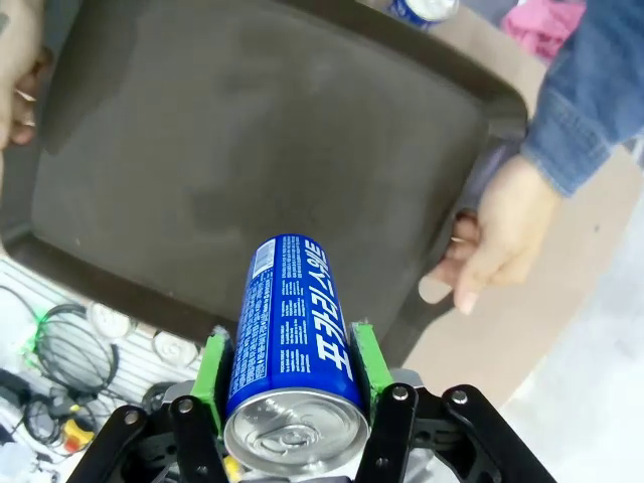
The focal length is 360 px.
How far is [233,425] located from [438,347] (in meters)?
0.50

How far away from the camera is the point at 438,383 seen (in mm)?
572

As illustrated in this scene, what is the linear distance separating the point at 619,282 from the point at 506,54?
159.1 cm

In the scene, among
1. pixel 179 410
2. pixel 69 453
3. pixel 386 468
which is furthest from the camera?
pixel 69 453

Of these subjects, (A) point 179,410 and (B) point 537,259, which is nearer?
(A) point 179,410

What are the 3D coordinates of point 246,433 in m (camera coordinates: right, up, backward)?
(-0.024, -0.057, -0.103)

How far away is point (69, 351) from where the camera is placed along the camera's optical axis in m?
0.68

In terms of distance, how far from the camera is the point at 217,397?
106mm

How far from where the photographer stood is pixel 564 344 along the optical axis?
1.53m

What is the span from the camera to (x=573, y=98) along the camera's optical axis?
18.1 cm

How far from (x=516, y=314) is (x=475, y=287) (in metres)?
0.35

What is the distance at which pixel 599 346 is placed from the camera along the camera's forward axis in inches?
51.25

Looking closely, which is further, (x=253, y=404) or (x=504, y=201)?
(x=504, y=201)

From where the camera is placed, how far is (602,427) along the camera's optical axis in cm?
104.4

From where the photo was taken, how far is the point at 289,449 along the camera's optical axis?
4.18 inches

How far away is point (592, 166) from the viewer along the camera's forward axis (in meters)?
0.20

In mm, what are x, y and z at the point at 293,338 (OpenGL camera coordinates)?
(-10, -30, -123)

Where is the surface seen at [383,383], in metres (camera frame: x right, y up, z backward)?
(0.019, -0.041, -0.106)

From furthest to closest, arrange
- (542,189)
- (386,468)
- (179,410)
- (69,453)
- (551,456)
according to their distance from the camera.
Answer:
1. (551,456)
2. (69,453)
3. (542,189)
4. (179,410)
5. (386,468)

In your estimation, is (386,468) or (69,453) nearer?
(386,468)

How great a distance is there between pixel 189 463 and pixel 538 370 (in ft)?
6.59

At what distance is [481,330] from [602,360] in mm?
1278

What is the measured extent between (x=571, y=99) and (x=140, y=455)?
0.28 metres
